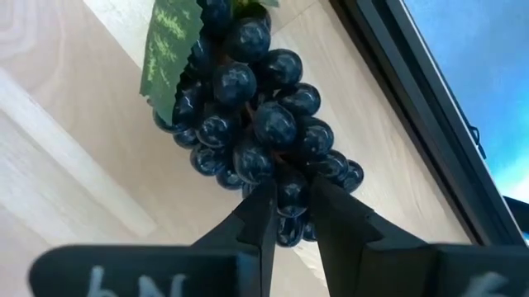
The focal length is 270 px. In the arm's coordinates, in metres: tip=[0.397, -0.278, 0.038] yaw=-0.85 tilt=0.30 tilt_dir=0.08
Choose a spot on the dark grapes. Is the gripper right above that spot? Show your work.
Dark grapes: pixel (251, 124)
Going straight down, the gripper lands at: (289, 194)
Gap right in the picture ≈ -0.014 m
Gap up in the picture ≈ 0.028 m
Picture right, in the arm's axes = (cos(yaw), sin(yaw)) = (cos(-0.85), sin(-0.85)) = (0.660, -0.751)
Picture up, in the arm's axes = (-sin(yaw), cos(yaw)) = (0.751, 0.660)
Move = gap right · picture right + gap up · picture up = -0.014 · (0.660, -0.751) + 0.028 · (0.751, 0.660) = (0.012, 0.029) m
Goal = tip + move = (0.397, -0.278) + (0.012, 0.029) = (0.409, -0.249) m
Length of the move = √(0.012² + 0.029²) = 0.031 m
Lined up (within 0.02 m)? 0.031 ≥ 0.02, so no
